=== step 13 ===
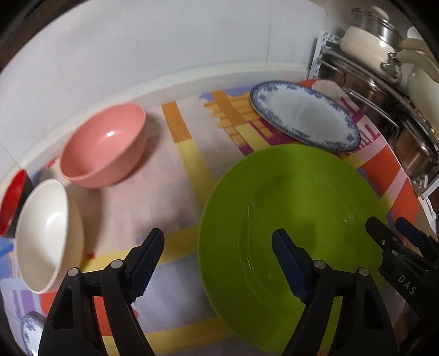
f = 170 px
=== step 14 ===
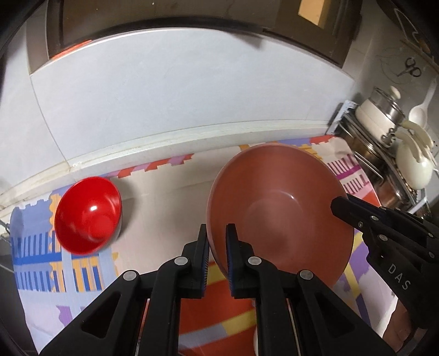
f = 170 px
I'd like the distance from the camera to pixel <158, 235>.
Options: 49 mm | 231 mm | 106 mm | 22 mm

231 mm

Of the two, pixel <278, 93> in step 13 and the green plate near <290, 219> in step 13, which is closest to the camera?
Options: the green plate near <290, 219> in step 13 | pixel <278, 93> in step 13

the green plate near <290, 219> in step 13

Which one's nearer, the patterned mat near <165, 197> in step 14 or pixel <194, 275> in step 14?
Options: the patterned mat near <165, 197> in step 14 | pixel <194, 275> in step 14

pixel <194, 275> in step 14

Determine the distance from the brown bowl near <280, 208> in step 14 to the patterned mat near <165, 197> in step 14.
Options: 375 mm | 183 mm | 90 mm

183 mm

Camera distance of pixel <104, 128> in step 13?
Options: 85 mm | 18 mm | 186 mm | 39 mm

186 mm

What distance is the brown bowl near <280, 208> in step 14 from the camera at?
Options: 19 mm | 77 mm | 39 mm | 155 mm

155 mm

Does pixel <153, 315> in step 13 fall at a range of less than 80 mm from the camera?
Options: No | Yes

No

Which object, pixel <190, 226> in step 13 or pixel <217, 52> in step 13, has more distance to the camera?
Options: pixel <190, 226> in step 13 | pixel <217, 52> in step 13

pixel <217, 52> in step 13

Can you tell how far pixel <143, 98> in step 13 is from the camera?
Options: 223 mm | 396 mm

223 mm

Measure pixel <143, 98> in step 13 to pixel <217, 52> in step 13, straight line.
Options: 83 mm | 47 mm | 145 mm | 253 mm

145 mm

